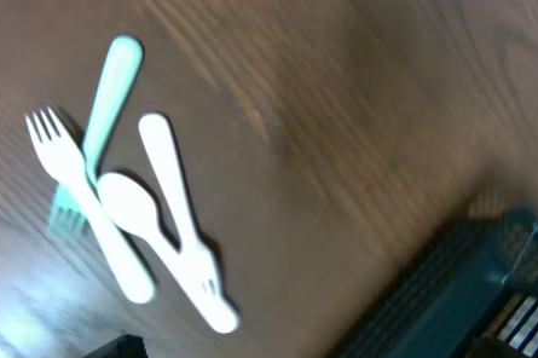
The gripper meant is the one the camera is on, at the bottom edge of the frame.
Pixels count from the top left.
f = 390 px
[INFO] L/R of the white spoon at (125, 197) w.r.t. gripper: Left
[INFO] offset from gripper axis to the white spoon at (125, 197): Left: 0.136m, down: 0.045m
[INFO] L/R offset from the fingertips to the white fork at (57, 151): Left: 0.176m
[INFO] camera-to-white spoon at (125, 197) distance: 0.299m
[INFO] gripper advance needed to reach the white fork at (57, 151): 0.200m
